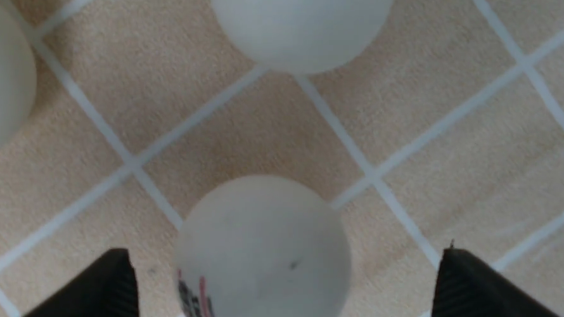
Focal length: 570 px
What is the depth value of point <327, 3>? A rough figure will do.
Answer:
About 0.11 m.
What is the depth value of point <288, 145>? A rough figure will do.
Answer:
About 0.14 m.
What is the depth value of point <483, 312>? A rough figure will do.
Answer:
About 0.10 m.
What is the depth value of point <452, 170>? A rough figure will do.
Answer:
About 0.15 m.
